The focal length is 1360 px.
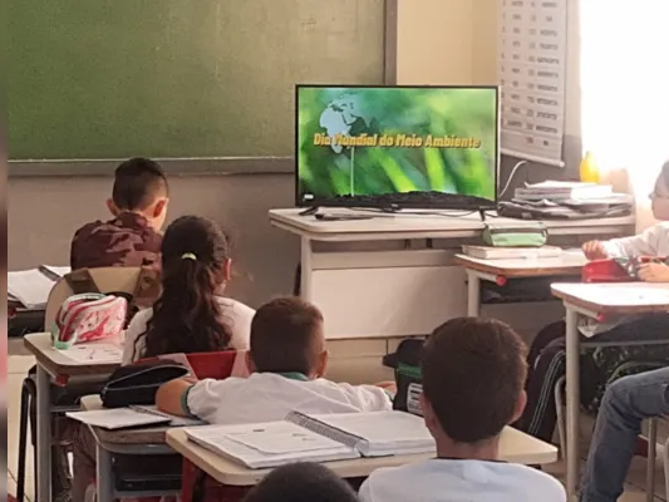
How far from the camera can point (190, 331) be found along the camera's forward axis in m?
3.15

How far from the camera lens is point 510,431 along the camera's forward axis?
2524mm

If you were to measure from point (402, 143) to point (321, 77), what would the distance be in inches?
37.3

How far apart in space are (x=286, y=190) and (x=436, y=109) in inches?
43.9

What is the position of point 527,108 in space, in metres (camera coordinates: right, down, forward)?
(0.83, -0.61, 5.83)

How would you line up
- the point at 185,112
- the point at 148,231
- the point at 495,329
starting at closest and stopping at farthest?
1. the point at 495,329
2. the point at 148,231
3. the point at 185,112

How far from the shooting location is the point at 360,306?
17.1 ft

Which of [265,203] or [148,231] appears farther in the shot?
[265,203]

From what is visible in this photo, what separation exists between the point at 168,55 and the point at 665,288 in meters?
2.62

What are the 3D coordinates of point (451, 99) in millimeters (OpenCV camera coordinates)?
(454, -588, 5271)

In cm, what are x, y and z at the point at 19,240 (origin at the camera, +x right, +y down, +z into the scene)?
(-134, -5, 577)

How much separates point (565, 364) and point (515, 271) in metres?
0.42

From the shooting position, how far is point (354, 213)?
5246 mm

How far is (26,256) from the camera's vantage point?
5.85 m

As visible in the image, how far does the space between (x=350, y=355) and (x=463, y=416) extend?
402 centimetres

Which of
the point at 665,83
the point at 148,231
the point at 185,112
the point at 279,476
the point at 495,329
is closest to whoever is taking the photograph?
the point at 279,476

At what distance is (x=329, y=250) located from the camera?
209 inches

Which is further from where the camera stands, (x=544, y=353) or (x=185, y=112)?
(x=185, y=112)

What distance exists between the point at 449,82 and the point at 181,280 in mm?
3364

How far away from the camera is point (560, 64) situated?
5.53 m

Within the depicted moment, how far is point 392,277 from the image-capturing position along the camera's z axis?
5253mm

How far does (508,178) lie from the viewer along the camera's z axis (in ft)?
19.8
